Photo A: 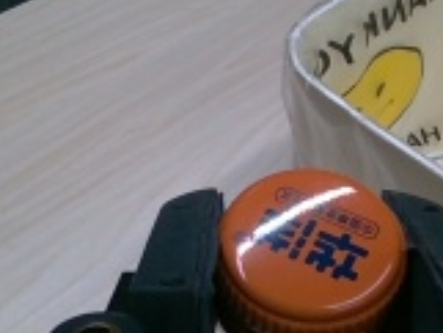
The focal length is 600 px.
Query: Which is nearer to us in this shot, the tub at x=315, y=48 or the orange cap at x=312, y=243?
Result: The orange cap is the nearer one.
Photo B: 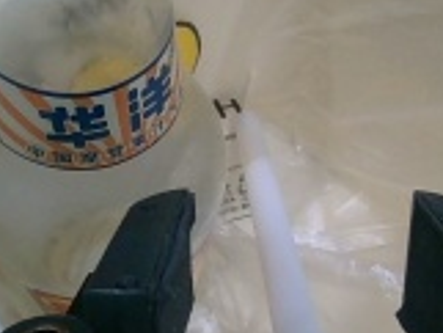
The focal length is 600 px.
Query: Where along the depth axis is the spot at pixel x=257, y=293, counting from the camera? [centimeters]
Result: 25.0 cm from the camera.
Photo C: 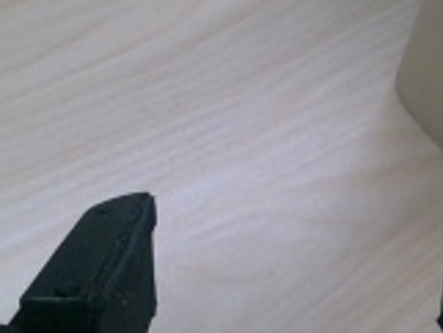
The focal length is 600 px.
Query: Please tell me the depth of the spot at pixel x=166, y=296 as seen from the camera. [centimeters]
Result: I'd estimate 20.1 cm.
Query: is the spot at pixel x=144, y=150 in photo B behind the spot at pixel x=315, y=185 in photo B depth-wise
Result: no
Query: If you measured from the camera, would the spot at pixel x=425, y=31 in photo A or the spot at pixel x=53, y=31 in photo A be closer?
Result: The spot at pixel x=425, y=31 in photo A is the nearer one.
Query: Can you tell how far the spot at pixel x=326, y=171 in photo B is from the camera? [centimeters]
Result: Close to 27.5 cm.
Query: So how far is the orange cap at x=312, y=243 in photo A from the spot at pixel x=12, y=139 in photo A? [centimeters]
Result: Roughly 33.9 cm in a straight line.
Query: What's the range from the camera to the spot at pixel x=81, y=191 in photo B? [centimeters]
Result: The depth is 10.3 cm.
